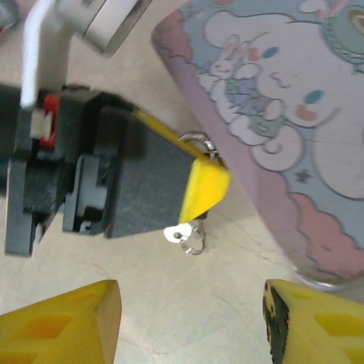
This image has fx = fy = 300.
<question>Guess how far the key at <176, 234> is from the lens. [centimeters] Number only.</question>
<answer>19.6</answer>
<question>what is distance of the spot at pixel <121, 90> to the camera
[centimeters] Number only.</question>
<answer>28.8</answer>
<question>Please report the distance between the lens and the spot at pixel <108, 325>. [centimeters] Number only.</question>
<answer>8.2</answer>
